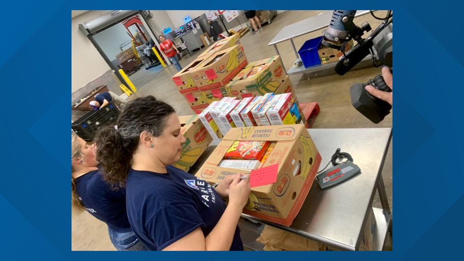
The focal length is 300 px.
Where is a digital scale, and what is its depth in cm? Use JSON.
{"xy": [338, 174], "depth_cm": 136.5}
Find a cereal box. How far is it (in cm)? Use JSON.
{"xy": [247, 150], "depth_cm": 144.0}
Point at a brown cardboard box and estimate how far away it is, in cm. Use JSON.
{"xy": [288, 174], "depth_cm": 124.9}
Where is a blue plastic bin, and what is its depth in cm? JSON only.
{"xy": [310, 52], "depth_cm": 310.0}
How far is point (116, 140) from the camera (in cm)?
116.4
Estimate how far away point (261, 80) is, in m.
2.330
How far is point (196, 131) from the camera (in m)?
2.196
